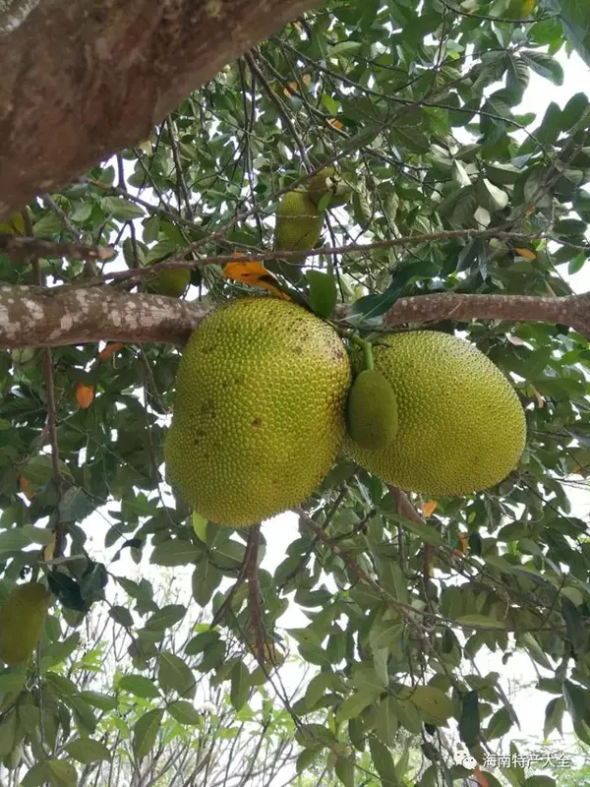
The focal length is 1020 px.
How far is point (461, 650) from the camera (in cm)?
220.4
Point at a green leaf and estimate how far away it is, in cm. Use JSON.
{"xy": [393, 288], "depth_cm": 163.9}
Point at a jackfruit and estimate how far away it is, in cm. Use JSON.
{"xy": [257, 409], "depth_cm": 162.1}
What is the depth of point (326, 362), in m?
1.68
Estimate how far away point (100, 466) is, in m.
2.10
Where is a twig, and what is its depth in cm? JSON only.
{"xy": [312, 252], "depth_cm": 145.6}
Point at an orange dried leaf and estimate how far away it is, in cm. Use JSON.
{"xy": [254, 276], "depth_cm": 172.0}
